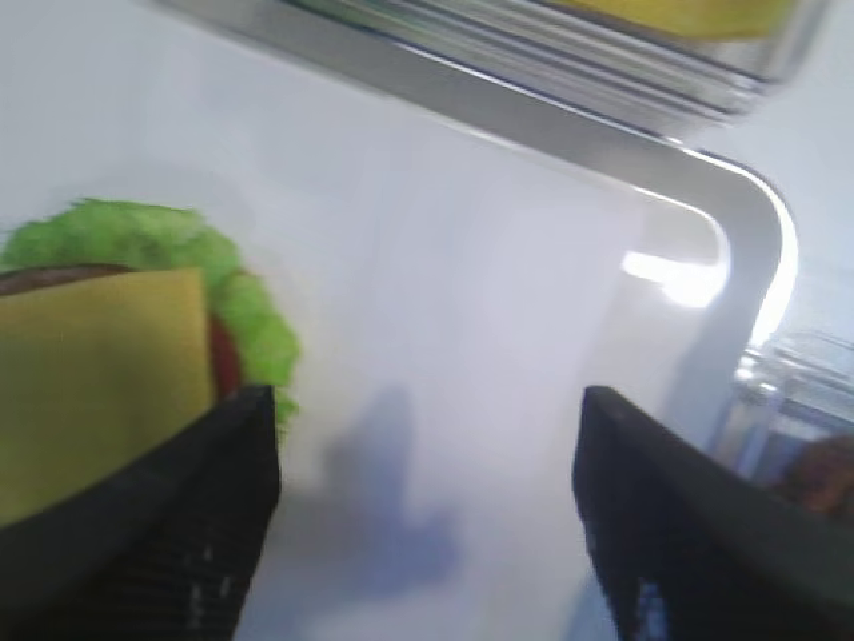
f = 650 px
Operator: Fingertips to the yellow cheese @ (x=104, y=357): how far in mm?
Robot: ~119 millimetres
